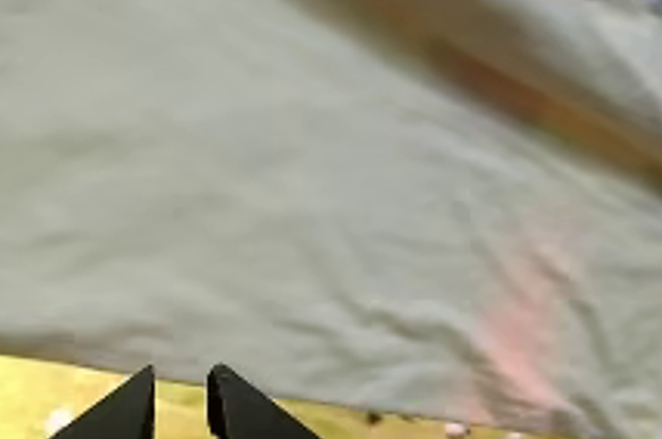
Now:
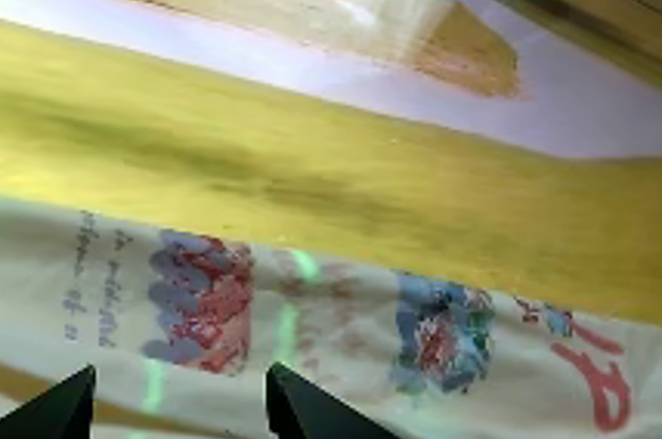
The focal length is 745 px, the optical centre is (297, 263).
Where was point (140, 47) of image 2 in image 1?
out of view
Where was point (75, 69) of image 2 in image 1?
out of view
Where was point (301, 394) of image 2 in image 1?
on the gripper
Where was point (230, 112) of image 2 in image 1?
out of view
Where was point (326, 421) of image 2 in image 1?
on the gripper
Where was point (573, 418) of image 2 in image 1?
out of view
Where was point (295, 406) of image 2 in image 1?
on the gripper
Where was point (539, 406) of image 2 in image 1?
out of view
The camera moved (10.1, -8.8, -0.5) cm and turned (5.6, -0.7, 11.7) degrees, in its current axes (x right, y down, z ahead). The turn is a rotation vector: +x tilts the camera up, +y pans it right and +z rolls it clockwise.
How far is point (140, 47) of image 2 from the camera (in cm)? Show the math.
Match in image 1: out of view, so can't triangulate
Depth ≈ 32.9 cm
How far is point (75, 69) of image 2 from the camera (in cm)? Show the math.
Match in image 1: out of view, so can't triangulate
Depth ≈ 31.4 cm
